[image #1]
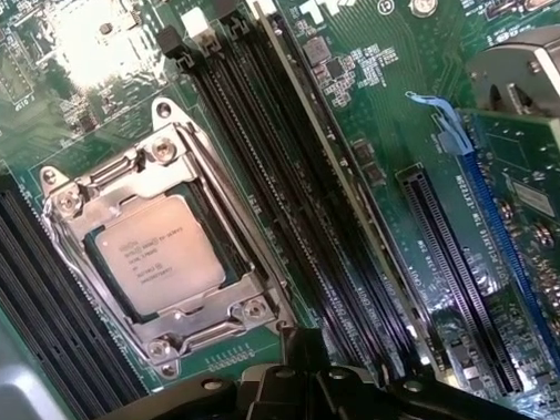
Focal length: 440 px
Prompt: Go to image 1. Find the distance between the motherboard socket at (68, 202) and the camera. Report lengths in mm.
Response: 168 mm.

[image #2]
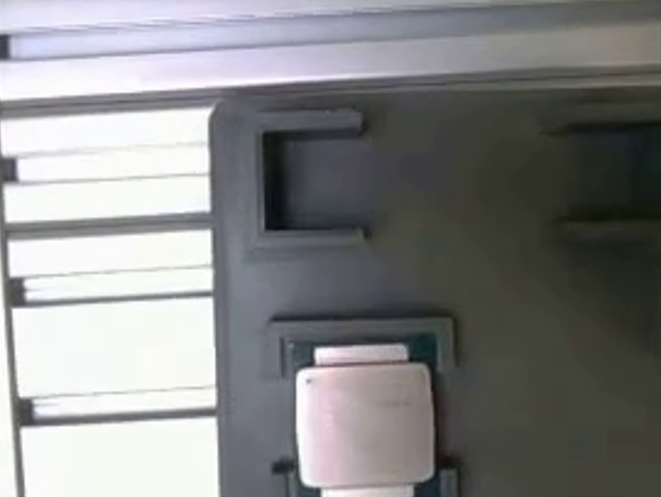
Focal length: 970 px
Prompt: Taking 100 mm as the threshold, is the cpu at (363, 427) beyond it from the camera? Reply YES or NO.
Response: YES.

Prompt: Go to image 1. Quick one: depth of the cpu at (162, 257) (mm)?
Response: 165 mm.

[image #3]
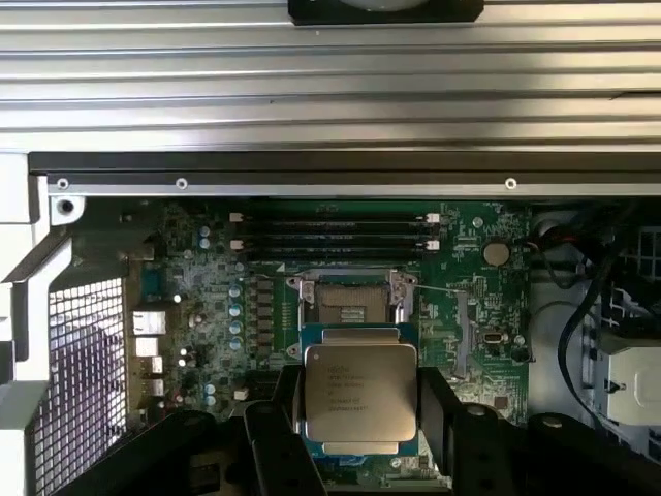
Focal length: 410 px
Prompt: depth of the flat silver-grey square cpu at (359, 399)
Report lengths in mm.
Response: 138 mm.

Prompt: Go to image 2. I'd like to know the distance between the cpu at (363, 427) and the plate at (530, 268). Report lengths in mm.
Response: 73 mm.

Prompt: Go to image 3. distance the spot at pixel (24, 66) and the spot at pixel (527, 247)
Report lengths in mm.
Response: 440 mm.

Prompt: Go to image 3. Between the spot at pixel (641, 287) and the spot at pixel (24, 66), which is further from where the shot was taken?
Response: The spot at pixel (24, 66).

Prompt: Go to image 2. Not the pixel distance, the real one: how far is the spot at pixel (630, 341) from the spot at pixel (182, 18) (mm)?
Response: 177 mm.

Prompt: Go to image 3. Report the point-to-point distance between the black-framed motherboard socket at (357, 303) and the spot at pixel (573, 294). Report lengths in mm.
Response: 185 mm.

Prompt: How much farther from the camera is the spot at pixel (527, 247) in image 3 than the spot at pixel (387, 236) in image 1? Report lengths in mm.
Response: 164 mm.

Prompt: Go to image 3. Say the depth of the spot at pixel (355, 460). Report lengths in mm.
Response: 317 mm.

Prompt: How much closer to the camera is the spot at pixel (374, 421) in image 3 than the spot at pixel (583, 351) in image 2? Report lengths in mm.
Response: 170 mm.

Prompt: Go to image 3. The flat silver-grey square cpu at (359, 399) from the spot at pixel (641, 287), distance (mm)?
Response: 253 mm.

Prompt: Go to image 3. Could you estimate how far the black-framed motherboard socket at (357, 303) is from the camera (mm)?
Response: 320 mm.

